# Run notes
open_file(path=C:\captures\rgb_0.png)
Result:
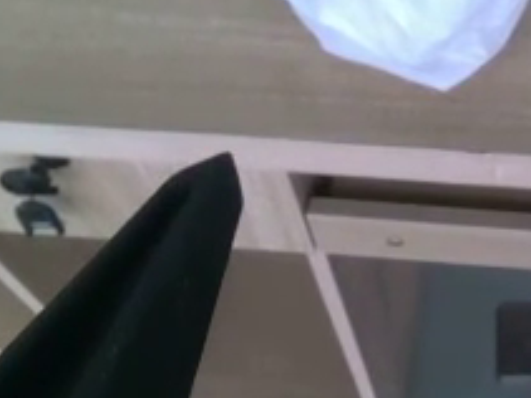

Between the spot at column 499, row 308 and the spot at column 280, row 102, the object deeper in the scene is the spot at column 499, row 308.
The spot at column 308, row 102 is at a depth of 18 inches.
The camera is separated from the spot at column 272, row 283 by 43 inches.
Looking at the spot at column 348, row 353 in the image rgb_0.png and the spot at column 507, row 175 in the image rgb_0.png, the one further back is the spot at column 348, row 353 in the image rgb_0.png.
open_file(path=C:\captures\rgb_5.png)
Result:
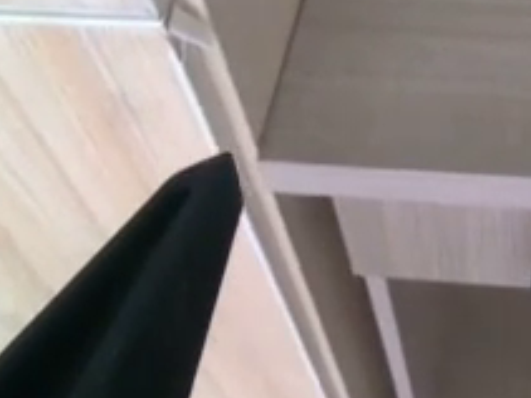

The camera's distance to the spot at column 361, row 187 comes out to 17 inches.
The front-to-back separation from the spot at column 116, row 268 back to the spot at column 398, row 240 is 15 inches.
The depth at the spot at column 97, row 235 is 20 inches.
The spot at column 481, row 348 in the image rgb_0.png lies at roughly 43 inches from the camera.
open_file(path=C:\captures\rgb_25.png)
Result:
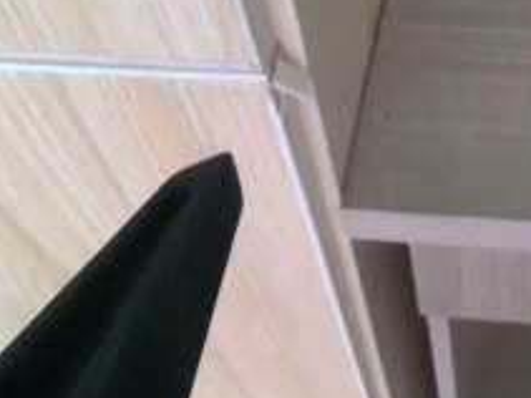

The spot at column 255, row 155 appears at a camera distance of 14 inches.
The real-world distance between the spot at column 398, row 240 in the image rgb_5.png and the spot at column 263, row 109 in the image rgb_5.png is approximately 5 inches.
